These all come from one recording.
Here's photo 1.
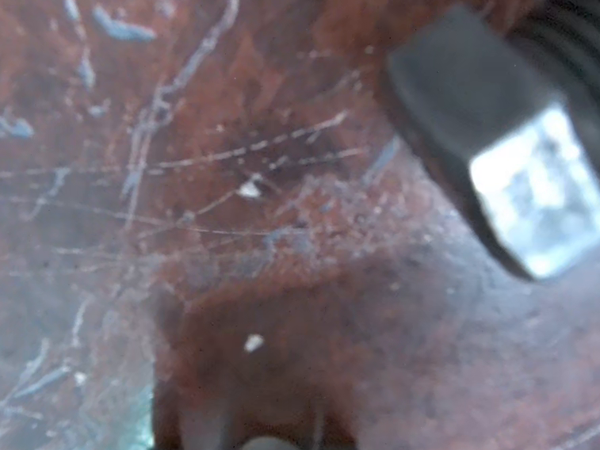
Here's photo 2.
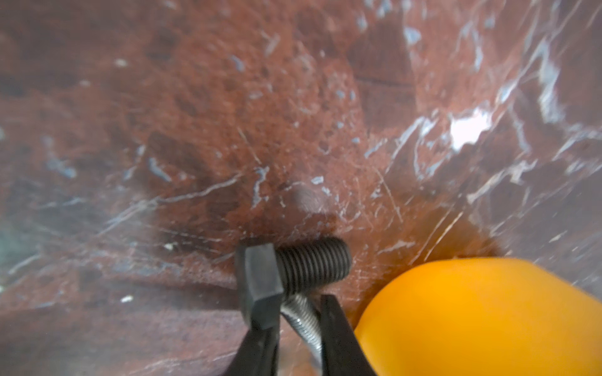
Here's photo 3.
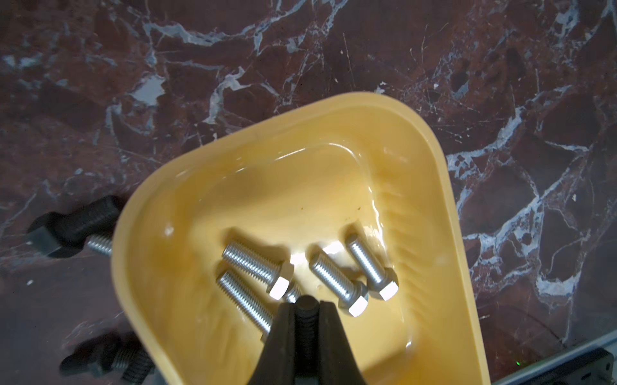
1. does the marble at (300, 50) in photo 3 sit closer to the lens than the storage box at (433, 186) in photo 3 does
no
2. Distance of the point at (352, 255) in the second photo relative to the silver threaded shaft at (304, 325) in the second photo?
around 34 mm
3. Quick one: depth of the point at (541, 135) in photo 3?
around 205 mm
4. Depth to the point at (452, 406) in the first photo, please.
around 93 mm
